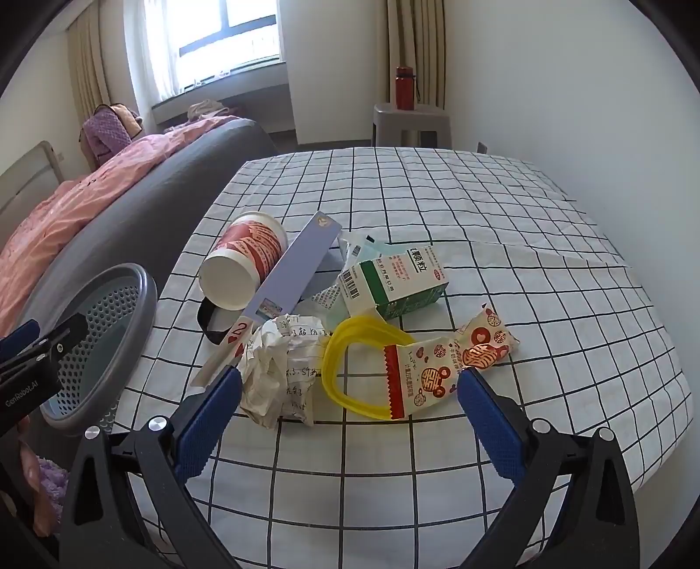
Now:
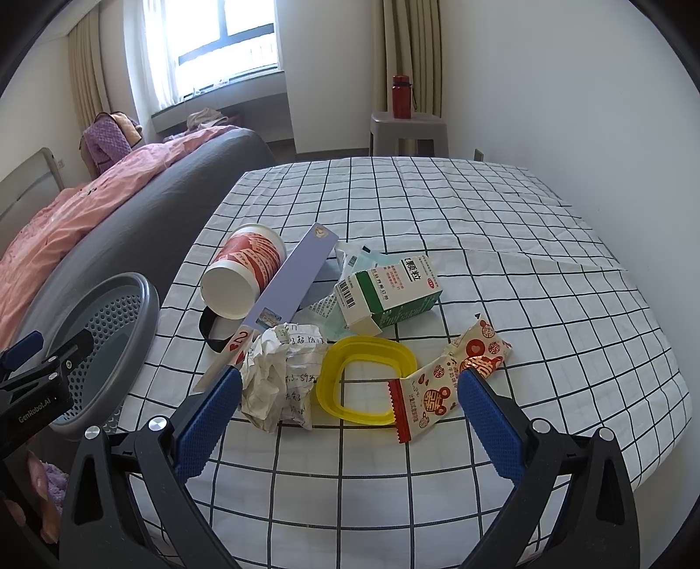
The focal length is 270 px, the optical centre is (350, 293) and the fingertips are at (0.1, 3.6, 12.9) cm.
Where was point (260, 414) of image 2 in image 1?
[259, 410]
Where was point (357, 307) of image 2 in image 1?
[361, 298]
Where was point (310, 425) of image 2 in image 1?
[312, 421]
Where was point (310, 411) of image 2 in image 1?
[312, 406]
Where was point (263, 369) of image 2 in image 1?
[263, 362]
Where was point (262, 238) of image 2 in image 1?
[263, 226]
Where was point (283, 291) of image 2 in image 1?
[284, 282]
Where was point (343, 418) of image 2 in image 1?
[347, 408]
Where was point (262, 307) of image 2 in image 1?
[262, 297]
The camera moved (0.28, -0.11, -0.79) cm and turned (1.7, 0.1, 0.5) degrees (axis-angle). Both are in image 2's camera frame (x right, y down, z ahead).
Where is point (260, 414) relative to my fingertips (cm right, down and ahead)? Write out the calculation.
Match in image 1: (259, 410)
Lens distortion: too large to triangulate
Estimated depth ≈ 14.0 cm
Right of the camera ≈ -5.3 cm
Down from the camera ≈ 7.1 cm
Offset = (right, down, depth) − fingertips = (-5.3, 7.1, 14.0) − (0.1, 3.6, 12.9) = (-5.4, 3.5, 1.1) cm
Would closing now pinch that exact spot? no
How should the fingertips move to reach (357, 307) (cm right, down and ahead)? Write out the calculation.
Match in image 1: (361, 298)
Lens distortion: small
Corrected for the turn = (361, 298) rotated by (-1.7, -0.1, -0.5) degrees = (361, 306)
Shift in x = 361 − 357 = 4 px, too small to triangulate
Estimated depth ≈ 20.7 cm
Right of the camera = (x − centre x) × depth ÷ focal length = (357 − 350) × 20.7 ÷ 270 = 0.5 cm
Down from the camera = (y − centre y) × depth ÷ focal length = (307 − 293) × 20.7 ÷ 270 = 1.1 cm
Offset = (right, down, depth) − fingertips = (0.5, 1.1, 20.7) − (0.1, 3.6, 12.9) = (0.4, -2.5, 7.8) cm
Would closing now pinch that exact spot? no
